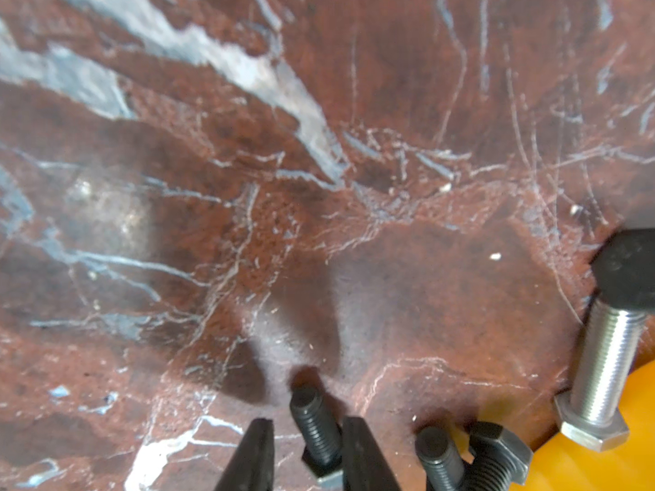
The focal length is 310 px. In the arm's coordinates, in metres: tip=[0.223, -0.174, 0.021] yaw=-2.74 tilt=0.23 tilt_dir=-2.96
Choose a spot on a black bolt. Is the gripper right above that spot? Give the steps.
Black bolt: pixel (317, 433)
Spot straight below the gripper: (306, 426)
Error right in the picture ≈ 0.003 m
Error up in the picture ≈ -0.003 m
Picture right, in the arm's axes = (cos(yaw), sin(yaw)) = (cos(-2.74), sin(-2.74)) = (-0.920, -0.391)
Picture up, in the arm's axes = (-sin(yaw), cos(yaw)) = (0.391, -0.920)
Move = error right * picture right + error up * picture up = 0.003 * (-0.920, -0.391) + (-0.003) * (0.391, -0.920) = (-0.004, 0.002) m
Goal = tip + move = (0.223, -0.174) + (-0.004, 0.002) = (0.219, -0.172) m
Length of the move = sqrt((-0.004)^2 + 0.002^2) = 0.004 m
Lined up (within 0.02 m)? 0.004 < 0.02, so yes
